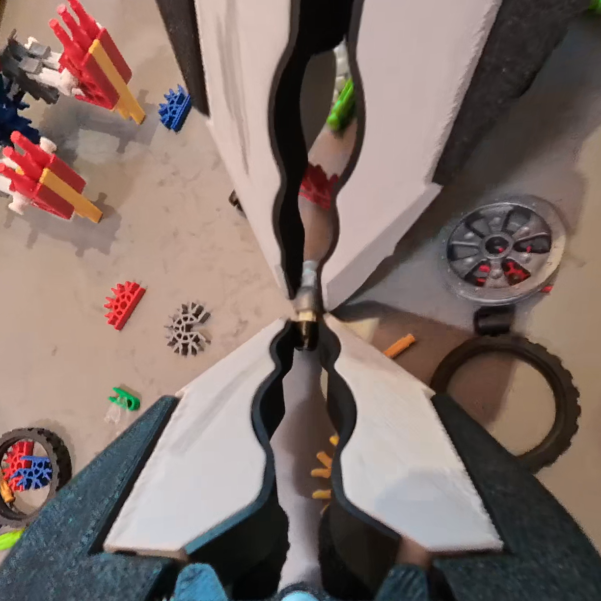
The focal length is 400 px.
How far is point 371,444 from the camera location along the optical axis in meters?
0.078

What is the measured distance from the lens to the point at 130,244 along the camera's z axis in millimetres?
196

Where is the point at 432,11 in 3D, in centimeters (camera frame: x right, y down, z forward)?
(2.4, -5.1, 8.2)

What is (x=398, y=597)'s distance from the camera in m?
0.049

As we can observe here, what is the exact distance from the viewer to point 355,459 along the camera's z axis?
7.4 cm

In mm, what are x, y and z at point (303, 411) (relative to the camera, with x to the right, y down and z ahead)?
(1, 44, 146)

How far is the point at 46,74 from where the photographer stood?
20.3 centimetres

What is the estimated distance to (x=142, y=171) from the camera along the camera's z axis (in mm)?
206

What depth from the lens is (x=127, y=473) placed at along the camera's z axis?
71 mm

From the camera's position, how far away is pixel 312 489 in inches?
5.38

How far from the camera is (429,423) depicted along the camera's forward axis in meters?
0.083
